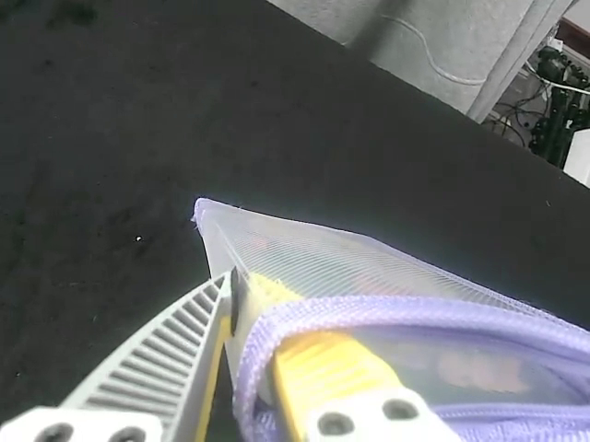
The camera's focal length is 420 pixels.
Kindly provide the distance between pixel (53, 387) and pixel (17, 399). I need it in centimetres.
2.1
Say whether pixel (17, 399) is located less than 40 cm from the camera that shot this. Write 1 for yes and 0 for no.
1
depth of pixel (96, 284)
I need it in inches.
11.0
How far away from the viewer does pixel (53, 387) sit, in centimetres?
25.9
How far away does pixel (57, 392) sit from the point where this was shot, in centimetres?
25.9
